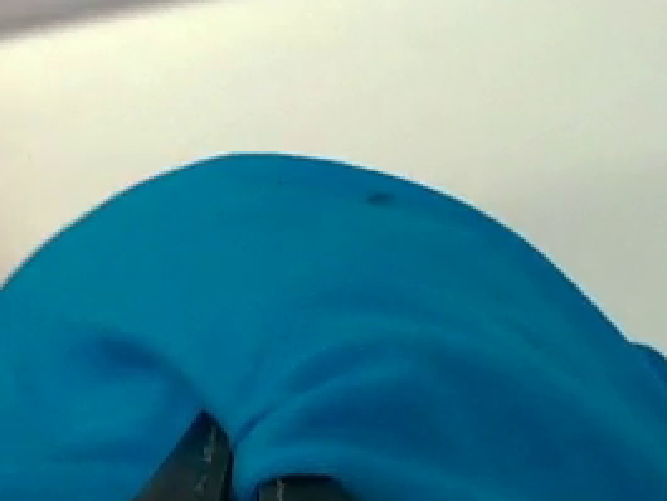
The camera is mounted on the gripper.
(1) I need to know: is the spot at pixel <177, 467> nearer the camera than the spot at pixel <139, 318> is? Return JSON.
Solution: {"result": true}
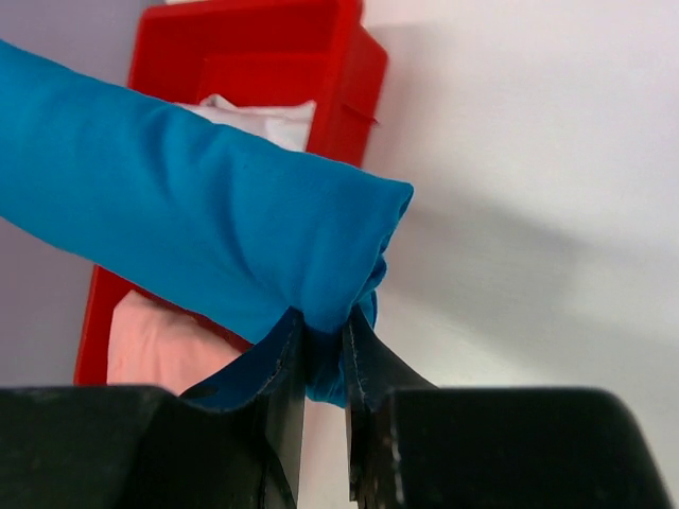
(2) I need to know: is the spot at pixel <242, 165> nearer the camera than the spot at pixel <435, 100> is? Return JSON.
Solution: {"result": true}
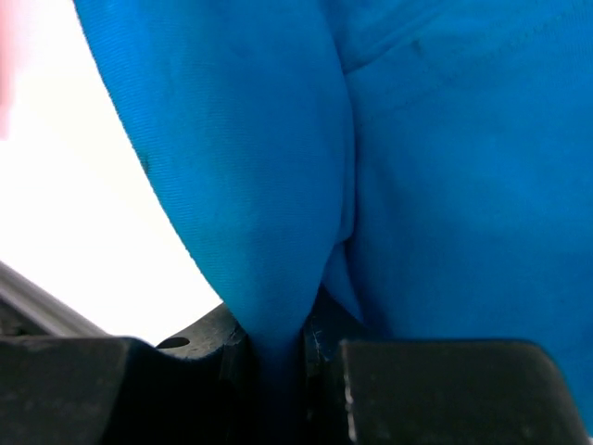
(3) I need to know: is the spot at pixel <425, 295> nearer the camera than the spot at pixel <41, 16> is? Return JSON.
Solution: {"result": true}
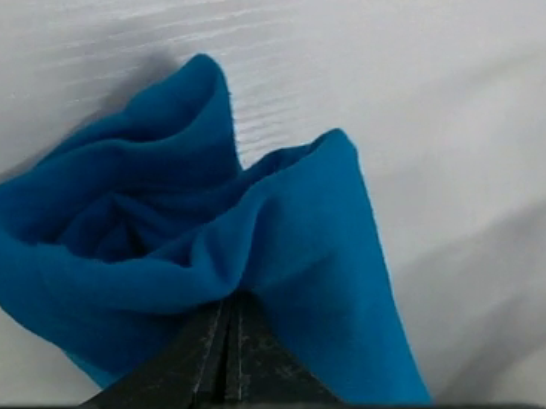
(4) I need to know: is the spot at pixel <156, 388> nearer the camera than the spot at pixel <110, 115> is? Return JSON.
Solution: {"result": true}
